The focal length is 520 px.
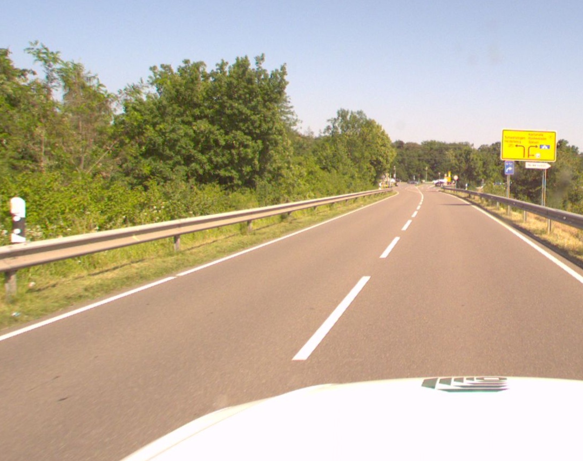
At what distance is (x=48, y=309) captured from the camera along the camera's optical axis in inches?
307

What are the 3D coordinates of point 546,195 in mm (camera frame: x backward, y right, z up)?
(-32387, 16943, 2123)

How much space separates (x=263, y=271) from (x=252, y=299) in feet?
7.63

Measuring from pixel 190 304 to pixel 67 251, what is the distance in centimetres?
223

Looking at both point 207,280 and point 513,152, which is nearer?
point 207,280

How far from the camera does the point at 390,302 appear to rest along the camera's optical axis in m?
6.56

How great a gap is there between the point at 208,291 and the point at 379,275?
8.11ft

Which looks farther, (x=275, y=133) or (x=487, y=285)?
(x=275, y=133)

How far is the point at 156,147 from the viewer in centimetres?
2383

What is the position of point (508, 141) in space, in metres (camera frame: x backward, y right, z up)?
(-27.46, 12.10, 4.84)

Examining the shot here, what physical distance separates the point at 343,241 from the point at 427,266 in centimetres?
491

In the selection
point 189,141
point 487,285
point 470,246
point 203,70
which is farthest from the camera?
point 203,70

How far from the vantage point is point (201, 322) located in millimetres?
6477

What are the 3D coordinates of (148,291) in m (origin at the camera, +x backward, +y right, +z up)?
(-8.72, -1.90, -0.83)

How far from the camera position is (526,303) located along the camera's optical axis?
590 centimetres

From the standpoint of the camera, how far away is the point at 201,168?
24.8m

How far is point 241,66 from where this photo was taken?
24552 mm

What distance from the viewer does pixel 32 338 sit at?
21.1 ft

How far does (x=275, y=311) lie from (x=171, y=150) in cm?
1890

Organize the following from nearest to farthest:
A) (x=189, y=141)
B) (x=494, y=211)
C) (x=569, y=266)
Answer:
(x=569, y=266) < (x=494, y=211) < (x=189, y=141)

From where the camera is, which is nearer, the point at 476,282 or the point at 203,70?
the point at 476,282

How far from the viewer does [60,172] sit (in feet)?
47.1

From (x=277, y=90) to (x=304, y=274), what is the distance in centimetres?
1690
